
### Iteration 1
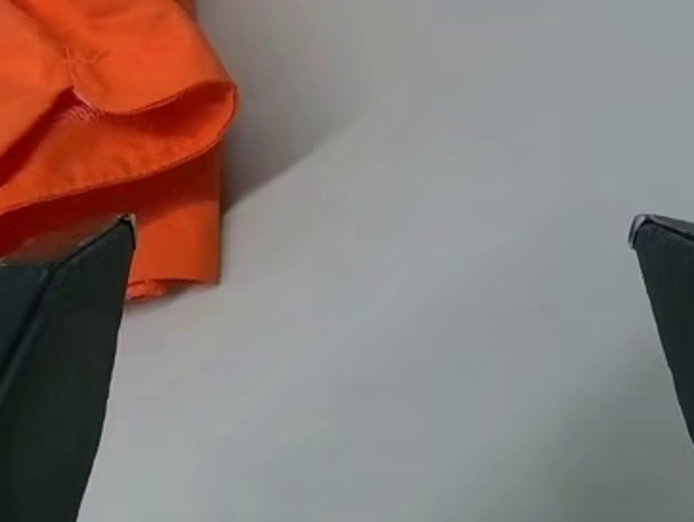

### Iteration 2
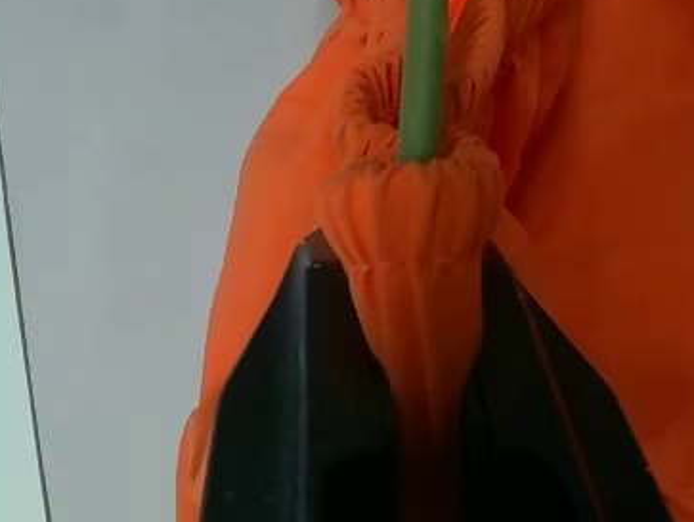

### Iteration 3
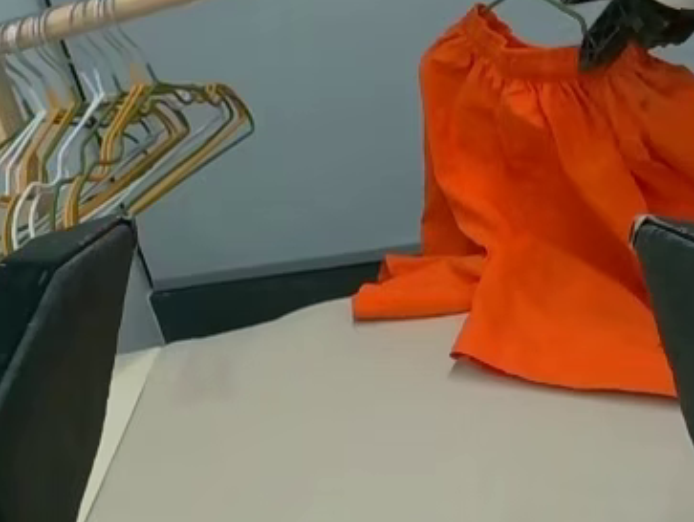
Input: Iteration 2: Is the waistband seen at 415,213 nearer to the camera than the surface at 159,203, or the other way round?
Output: the waistband seen at 415,213
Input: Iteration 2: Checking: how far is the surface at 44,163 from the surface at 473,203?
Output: about 26.8 cm
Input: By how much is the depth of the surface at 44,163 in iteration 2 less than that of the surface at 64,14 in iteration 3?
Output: 31.9 cm
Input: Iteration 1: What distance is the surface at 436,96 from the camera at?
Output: about 22.0 cm
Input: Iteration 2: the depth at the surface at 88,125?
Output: about 28.9 cm
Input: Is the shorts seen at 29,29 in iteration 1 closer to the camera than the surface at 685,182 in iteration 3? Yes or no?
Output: yes
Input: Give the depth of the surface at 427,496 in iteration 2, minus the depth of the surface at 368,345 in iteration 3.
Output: -54.3 cm
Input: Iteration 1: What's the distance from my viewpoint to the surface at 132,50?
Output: about 20.7 cm
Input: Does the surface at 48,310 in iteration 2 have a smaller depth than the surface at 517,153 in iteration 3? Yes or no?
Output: yes
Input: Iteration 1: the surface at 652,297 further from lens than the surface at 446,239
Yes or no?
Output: no
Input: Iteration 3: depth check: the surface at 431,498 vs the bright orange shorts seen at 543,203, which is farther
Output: the bright orange shorts seen at 543,203
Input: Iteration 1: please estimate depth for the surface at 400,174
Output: about 21.0 cm
